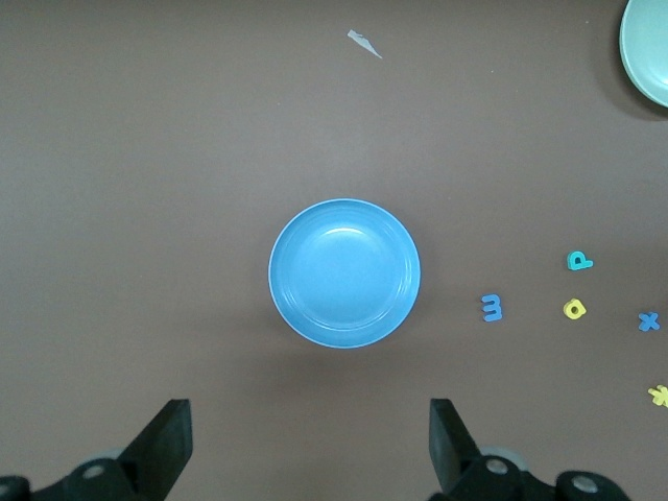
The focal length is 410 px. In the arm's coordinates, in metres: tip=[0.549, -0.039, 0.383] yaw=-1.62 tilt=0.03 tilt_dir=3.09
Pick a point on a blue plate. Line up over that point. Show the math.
Blue plate: pixel (344, 263)
Going straight down, the gripper lands at: (330, 267)
Gap right in the image ≈ 0.020 m
Gap up in the image ≈ 0.005 m
Image right, in the arm's axes = (cos(yaw), sin(yaw)) = (cos(-1.62), sin(-1.62)) = (-0.049, -0.999)
Image up, in the arm's axes = (-sin(yaw), cos(yaw)) = (0.999, -0.049)
Move = gap right × image right + gap up × image up = 0.020 × (-0.049, -0.999) + 0.005 × (0.999, -0.049) = (0.004, -0.020) m
Goal = tip + move = (0.549, -0.039) + (0.004, -0.020) = (0.553, -0.059) m
Distance to move = √(0.004² + (-0.020)²) = 0.02040 m
Lined up already (within 0.02 m)? 0.02040 ≥ 0.02, so no
